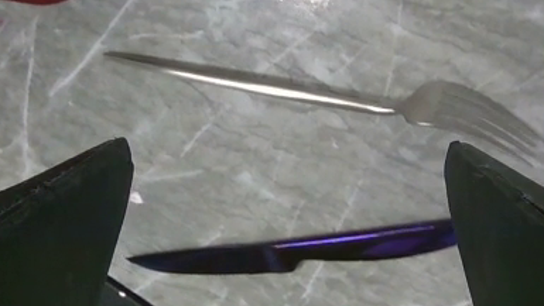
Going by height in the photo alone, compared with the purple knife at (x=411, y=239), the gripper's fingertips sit higher.
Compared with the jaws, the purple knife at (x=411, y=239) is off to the right.
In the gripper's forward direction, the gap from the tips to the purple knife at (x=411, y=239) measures 37 mm.
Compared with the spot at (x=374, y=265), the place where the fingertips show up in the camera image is higher.
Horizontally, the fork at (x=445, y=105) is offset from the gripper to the right.
